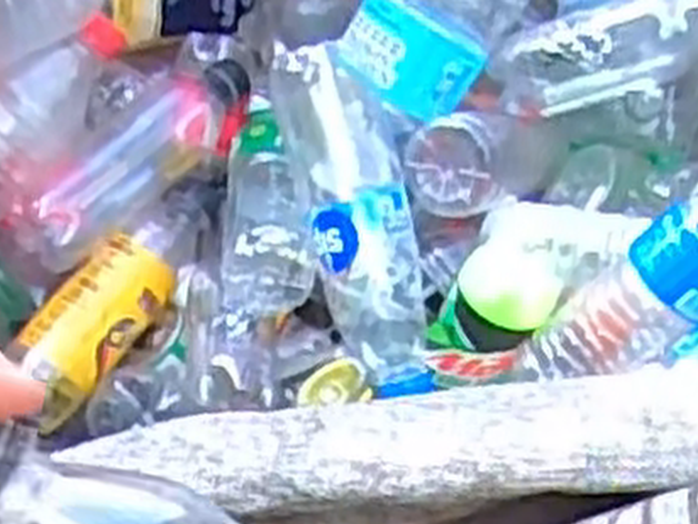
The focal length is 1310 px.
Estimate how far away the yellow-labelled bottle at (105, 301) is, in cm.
82.8
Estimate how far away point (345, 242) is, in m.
0.767
